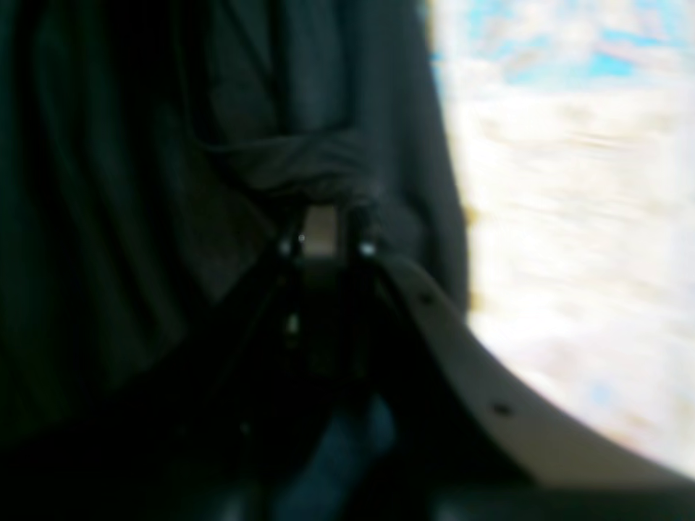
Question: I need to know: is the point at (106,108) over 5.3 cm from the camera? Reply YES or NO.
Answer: YES

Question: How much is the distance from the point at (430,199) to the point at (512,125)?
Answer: 4.8 cm

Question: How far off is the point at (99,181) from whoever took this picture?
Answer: 12.1 cm

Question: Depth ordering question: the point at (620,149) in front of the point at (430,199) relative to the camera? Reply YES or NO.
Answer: NO

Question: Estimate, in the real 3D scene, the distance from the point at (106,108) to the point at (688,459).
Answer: 26.4 cm

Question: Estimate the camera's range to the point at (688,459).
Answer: 17.4 cm

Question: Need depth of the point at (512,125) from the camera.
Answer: 15.1 cm

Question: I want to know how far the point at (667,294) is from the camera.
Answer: 16.7 cm

